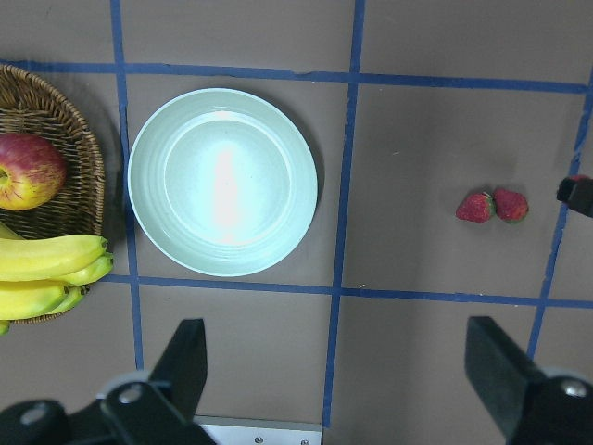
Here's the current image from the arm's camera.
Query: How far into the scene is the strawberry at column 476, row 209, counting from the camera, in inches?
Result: 17.7 in
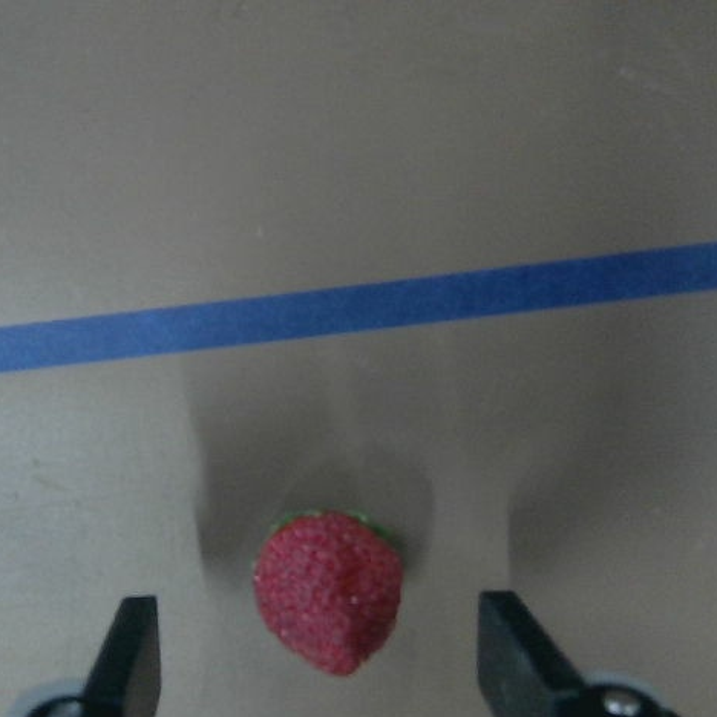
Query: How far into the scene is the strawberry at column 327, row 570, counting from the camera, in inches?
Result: 5.5 in
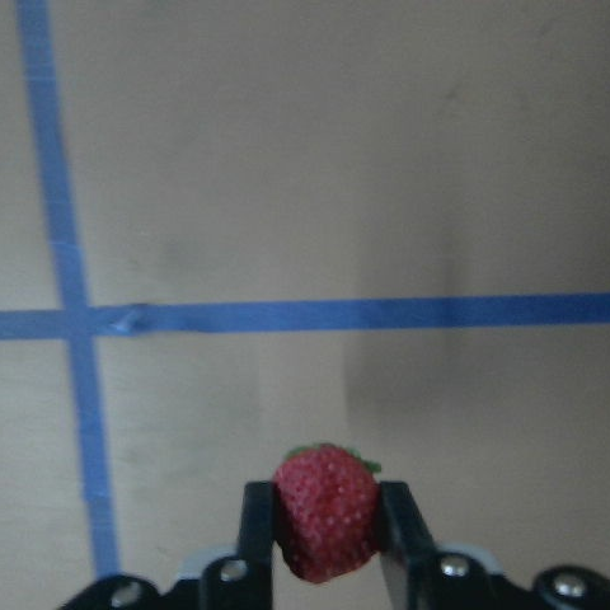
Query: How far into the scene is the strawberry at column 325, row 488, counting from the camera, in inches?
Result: 5.7 in
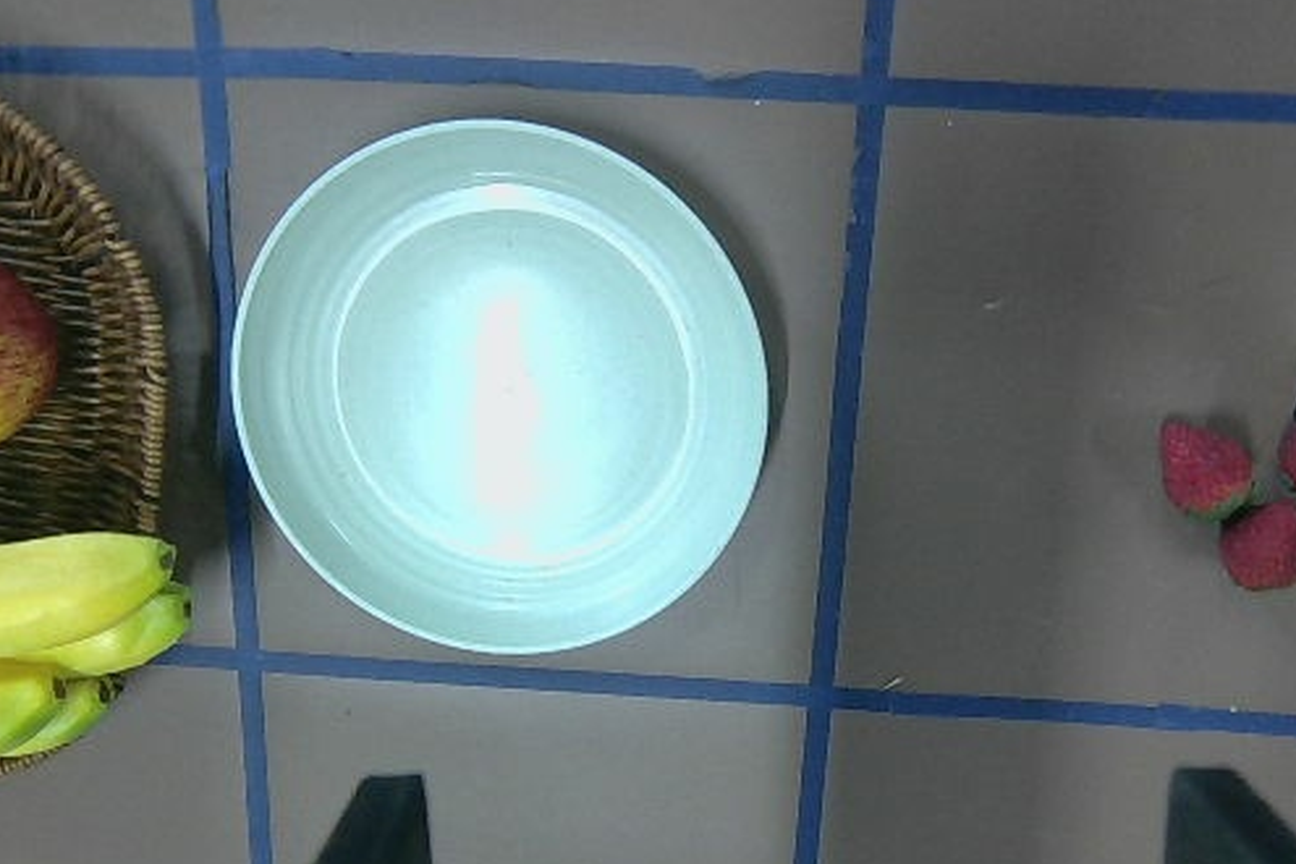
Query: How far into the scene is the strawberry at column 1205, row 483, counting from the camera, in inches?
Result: 17.5 in
